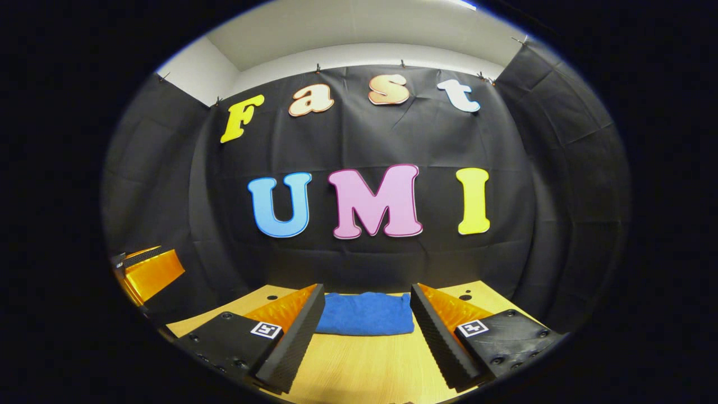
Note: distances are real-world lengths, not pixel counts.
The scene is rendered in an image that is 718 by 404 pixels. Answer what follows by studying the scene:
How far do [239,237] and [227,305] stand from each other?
0.411m

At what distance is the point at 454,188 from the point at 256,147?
0.920 meters

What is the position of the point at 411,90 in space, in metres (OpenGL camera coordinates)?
(0.248, 0.639, -0.669)

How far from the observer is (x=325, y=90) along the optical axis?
708mm

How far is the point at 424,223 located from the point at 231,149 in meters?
1.033

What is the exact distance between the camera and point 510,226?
1.982 ft

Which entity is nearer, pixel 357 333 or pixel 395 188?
pixel 357 333

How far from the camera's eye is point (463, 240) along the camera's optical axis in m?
0.650

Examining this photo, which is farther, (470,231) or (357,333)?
(470,231)

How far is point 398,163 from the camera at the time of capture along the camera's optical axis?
0.680 meters

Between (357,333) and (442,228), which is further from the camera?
(442,228)

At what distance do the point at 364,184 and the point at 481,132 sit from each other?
0.620 metres

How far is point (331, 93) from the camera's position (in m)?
0.707

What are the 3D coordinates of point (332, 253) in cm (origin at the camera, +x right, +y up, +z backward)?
(-11.5, -22.7, -72.7)

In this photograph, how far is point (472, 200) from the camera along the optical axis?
2.085 feet

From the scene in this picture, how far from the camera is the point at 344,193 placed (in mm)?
708

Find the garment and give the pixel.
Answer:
(366,313)

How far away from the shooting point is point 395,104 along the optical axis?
682 mm
